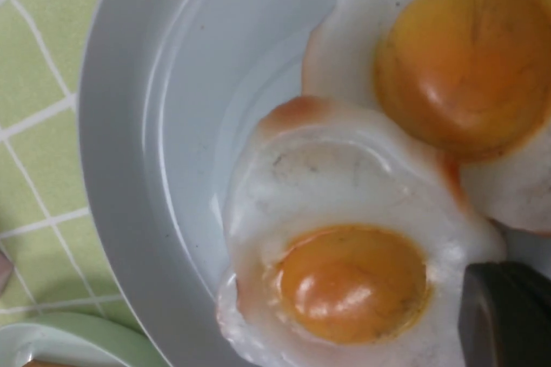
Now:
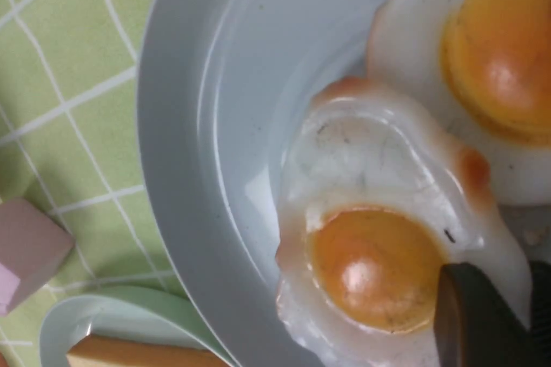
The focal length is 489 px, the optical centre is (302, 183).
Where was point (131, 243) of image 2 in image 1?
[69, 269]
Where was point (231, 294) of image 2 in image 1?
[163, 321]
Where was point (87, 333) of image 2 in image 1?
[29, 359]
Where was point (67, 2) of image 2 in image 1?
[1, 36]
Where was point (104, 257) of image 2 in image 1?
[44, 283]
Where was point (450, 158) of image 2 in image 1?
moved
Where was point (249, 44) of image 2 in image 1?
[172, 83]
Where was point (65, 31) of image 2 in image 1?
out of view
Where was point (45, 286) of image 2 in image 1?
out of view
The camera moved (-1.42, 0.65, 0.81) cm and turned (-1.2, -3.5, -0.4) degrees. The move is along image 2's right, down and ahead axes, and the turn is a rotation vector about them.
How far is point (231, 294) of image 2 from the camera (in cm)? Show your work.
In image 1: (163, 321)
Lens distortion: small
Corrected for the turn = (163, 321) rotated by (1.2, 3.5, 0.4) degrees = (195, 307)
Shift in x = 195 − 231 = -36 px
Pixels from centre = 195 − 302 = -107 px
Depth = (focal length × move right − pixels from centre × move ahead) / shift = (489 × (-1.42) − (-107) × 0.81) / (-36) = (-694.38 − (-86.67)) / (-36) = -607.71 / (-36) = 16.9 cm
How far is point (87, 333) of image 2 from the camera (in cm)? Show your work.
In image 1: (29, 359)
Lens distortion: small
Corrected for the turn = (29, 359) rotated by (1.2, 3.5, 0.4) degrees = (68, 341)
Shift in x = 68 − 87 = -19 px
Pixels from centre = 68 − 302 = -234 px
Depth = (focal length × move right − pixels from centre × move ahead) / shift = (489 × (-1.42) − (-234) × 0.81) / (-19) = (-694.38 − (-189.54)) / (-19) = -504.84 / (-19) = 26.6 cm
